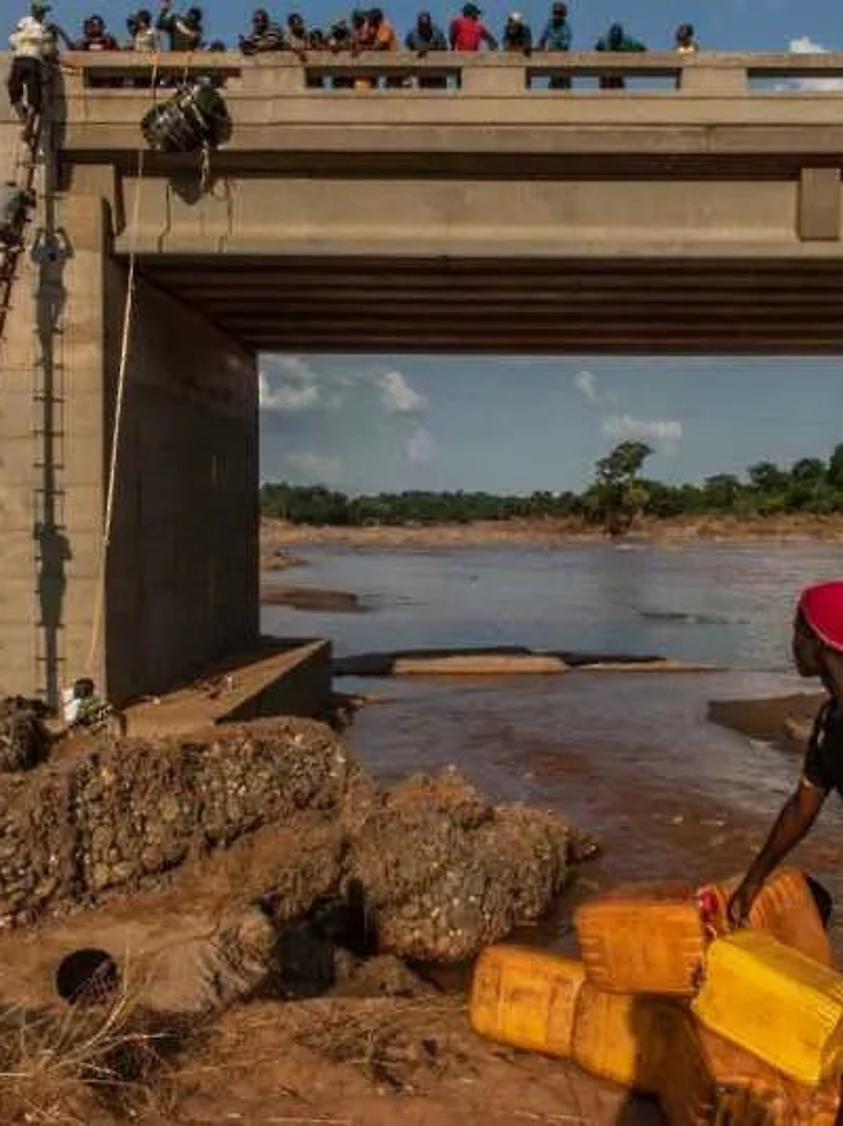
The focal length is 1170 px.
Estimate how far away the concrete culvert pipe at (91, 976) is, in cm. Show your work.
Edges: (54, 977), (120, 977)
Physical span ≈ 31.9 cm
Span in pixels = 120 - 54 = 66 px
Distance from the camera = focal length * physical span / span in pixels = 1170 * 31.9 / 66 = 565.5 cm
